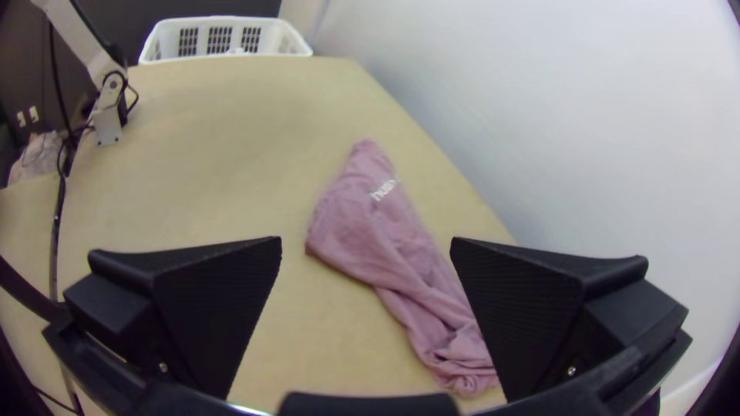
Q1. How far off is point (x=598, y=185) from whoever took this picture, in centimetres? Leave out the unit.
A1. 38.7

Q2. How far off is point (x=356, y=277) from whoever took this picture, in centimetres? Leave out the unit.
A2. 31.3

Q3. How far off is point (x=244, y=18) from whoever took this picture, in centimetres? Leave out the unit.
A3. 84.8

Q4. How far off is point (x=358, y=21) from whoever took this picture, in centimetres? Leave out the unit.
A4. 86.0

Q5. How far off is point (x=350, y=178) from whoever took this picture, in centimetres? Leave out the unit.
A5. 39.0

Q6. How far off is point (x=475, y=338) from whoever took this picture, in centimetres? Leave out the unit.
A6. 26.5

